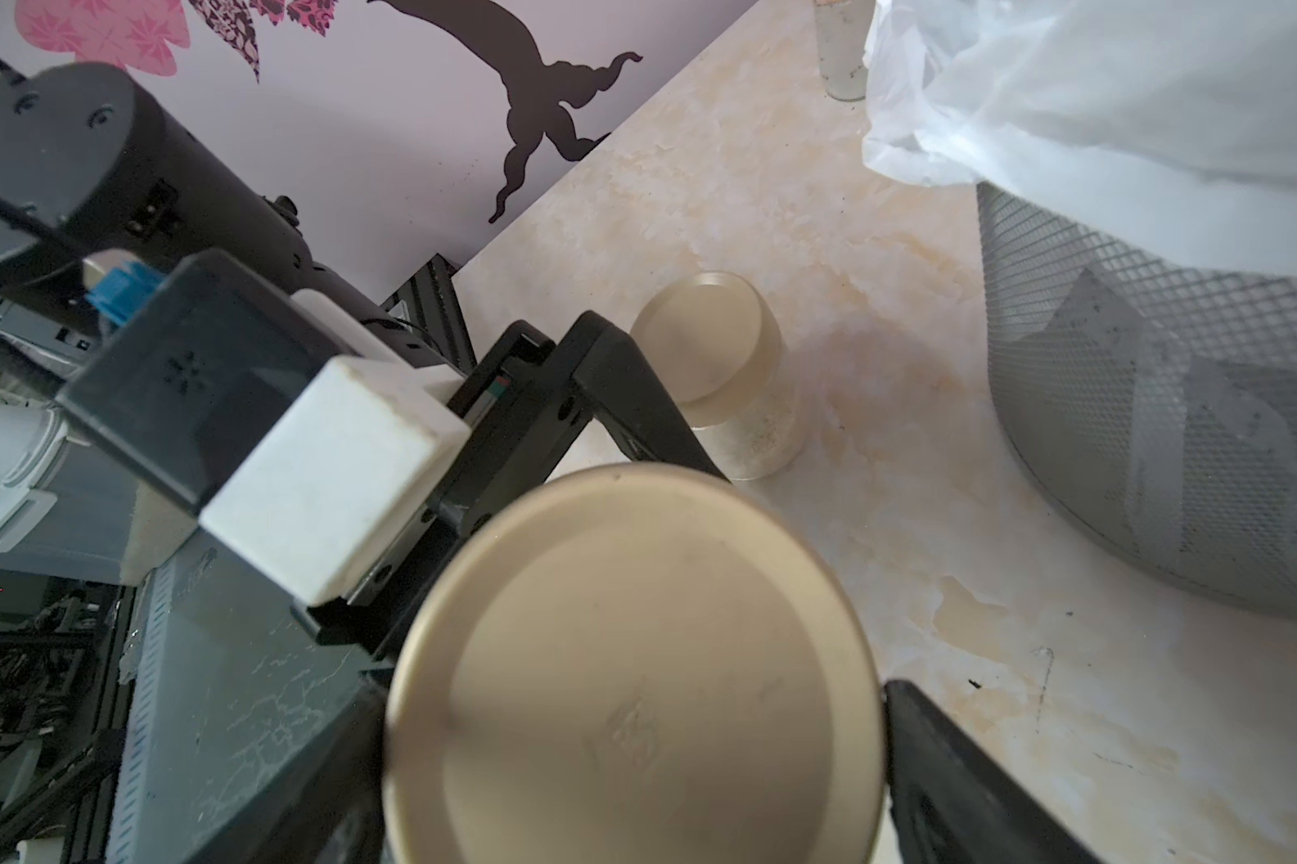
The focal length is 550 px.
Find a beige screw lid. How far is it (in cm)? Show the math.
Position in the image: (620, 582)
Edges: (390, 689), (880, 689)
Size in pixels = 880 - 390 = 490 px
Real size ≈ 7.8 cm
Distance = focal length * real size / size in pixels = 550 * 7.8 / 490 = 8.8 cm
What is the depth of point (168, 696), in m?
0.567
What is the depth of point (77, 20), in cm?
45.0
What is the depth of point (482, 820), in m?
0.087
